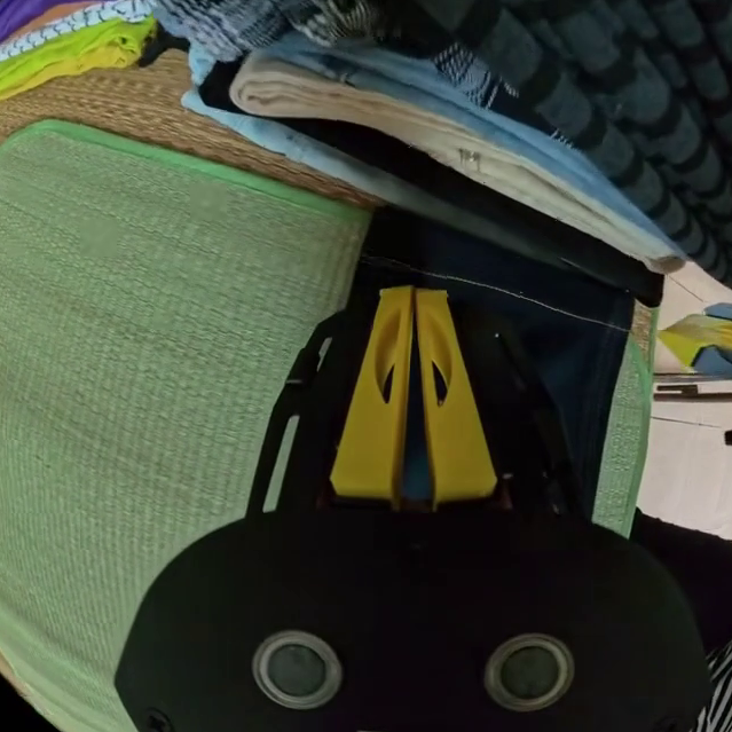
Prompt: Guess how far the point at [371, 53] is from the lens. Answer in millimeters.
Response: The depth is 107 millimeters.

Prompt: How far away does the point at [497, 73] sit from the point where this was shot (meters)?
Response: Around 0.08 meters.

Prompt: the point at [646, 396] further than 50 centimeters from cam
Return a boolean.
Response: false

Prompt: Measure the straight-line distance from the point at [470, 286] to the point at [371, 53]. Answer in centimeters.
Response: Close to 17 centimeters.

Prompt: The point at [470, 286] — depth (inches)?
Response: About 9 inches.

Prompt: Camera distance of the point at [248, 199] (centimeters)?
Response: I'd say 22 centimeters.

